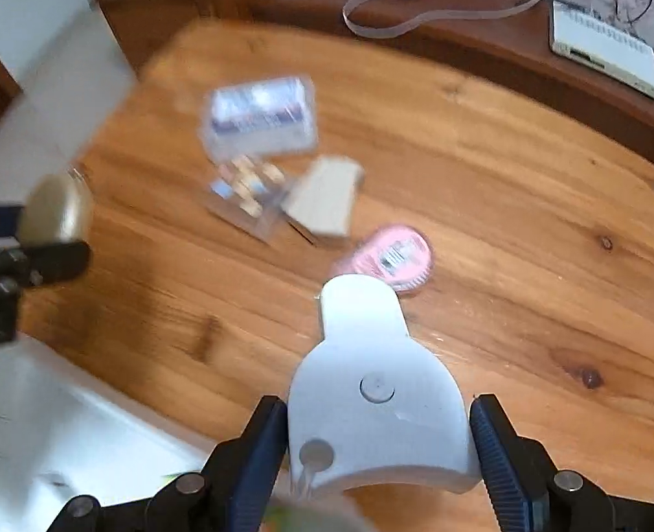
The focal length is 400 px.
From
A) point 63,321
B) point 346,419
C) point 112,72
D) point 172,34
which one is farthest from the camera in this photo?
point 112,72

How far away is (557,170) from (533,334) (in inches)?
5.76

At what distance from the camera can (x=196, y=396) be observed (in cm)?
24.2

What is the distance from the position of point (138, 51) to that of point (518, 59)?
1129mm

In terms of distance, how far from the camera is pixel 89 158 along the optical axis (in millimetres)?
330

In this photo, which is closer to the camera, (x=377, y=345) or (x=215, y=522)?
(x=215, y=522)

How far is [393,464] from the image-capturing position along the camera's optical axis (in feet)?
0.311

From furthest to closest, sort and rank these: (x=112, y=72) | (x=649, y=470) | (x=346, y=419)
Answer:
1. (x=112, y=72)
2. (x=649, y=470)
3. (x=346, y=419)

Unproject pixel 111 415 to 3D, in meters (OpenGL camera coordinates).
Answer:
(-0.155, -0.099, -0.237)

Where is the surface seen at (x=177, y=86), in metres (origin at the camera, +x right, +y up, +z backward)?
(-0.154, 0.180, -0.353)

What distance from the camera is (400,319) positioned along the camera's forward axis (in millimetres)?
139

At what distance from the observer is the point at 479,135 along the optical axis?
0.994ft

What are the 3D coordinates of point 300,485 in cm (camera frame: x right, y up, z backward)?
(-0.9, -6.0, -9.9)

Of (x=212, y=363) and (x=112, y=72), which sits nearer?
(x=212, y=363)

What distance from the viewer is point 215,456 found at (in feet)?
0.281

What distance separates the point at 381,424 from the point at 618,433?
0.734 feet

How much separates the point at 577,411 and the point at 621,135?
92.4 cm

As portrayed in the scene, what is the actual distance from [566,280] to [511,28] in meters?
0.857

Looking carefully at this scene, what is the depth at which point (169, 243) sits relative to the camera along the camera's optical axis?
0.285m

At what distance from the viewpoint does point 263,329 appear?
0.255 m

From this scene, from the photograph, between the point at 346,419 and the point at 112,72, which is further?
the point at 112,72

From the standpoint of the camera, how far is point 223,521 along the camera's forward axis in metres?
0.066

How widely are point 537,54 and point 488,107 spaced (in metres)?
0.658
